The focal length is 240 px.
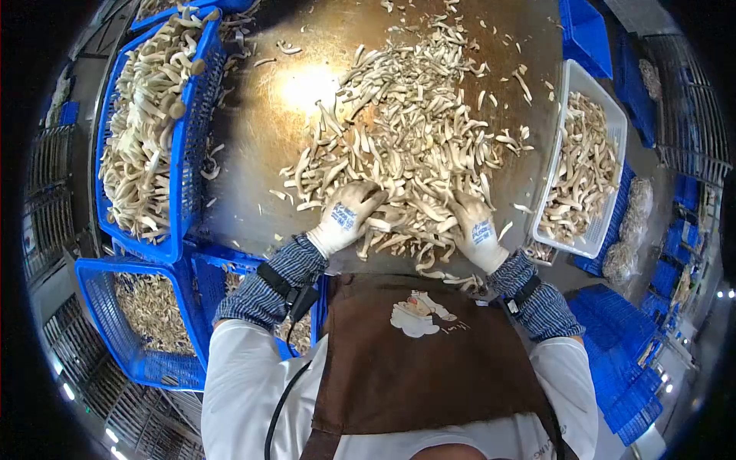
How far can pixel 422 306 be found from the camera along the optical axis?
0.36m

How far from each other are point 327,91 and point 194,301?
2.228ft

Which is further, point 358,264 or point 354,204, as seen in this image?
point 358,264

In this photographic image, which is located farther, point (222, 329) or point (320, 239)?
point (320, 239)

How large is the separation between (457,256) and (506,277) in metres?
0.20

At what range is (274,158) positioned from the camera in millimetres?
476

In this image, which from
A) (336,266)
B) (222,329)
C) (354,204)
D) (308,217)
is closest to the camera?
(222,329)

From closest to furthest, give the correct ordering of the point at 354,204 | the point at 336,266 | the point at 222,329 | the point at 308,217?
1. the point at 222,329
2. the point at 354,204
3. the point at 308,217
4. the point at 336,266

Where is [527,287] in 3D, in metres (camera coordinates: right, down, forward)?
(0.278, 0.110, 0.375)

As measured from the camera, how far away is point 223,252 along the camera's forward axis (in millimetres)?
570

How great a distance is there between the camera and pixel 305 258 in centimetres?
39.9

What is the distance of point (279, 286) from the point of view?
0.37 metres

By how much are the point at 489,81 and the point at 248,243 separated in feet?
2.37

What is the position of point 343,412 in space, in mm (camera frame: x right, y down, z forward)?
(-34, 164, 162)

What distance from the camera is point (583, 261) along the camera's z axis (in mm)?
1384

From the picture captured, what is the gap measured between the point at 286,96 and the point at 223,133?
186 mm

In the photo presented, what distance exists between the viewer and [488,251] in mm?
421

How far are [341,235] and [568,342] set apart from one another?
1.494 ft

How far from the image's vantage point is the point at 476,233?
416mm

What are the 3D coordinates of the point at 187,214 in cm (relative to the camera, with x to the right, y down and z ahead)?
(-44.7, -3.4, 40.2)

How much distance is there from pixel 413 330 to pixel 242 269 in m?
0.46

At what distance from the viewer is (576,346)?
0.834ft
